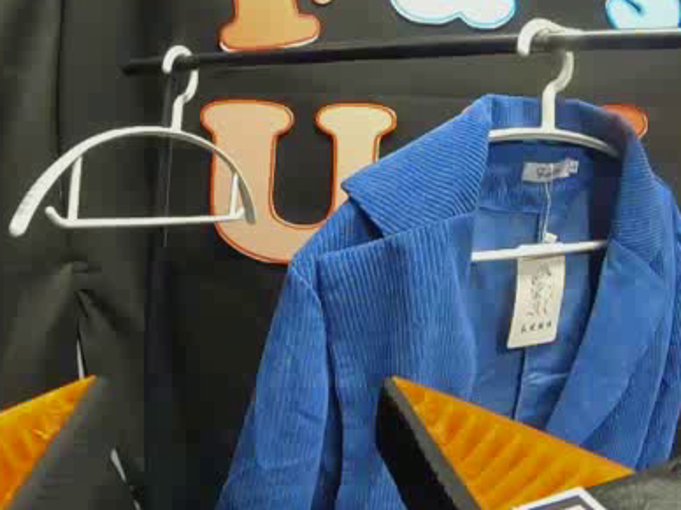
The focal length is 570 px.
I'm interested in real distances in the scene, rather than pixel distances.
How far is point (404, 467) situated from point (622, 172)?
36.3 cm

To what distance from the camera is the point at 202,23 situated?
91.6cm

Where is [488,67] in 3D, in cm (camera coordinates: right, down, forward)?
(27.2, -35.9, 91.8)

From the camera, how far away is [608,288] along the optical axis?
41.0 centimetres

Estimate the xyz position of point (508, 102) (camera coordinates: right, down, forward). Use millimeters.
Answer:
(125, -118, 382)

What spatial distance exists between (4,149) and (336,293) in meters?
0.738

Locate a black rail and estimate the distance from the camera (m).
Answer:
(574, 41), 0.373 m

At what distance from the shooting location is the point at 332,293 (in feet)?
1.046

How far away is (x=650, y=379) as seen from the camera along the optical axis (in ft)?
1.449

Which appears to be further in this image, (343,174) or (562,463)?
(343,174)

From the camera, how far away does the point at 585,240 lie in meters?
0.440

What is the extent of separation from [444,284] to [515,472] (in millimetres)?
217

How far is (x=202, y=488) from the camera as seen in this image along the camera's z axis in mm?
1144

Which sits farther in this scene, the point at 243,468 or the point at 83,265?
the point at 83,265

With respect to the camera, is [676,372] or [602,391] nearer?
[602,391]

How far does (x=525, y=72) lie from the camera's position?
0.919 metres

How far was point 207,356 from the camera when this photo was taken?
3.511 feet

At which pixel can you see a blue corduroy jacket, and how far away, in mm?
(399,353), 313 mm

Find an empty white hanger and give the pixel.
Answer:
(136,179)

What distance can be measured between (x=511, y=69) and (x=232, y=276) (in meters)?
0.659
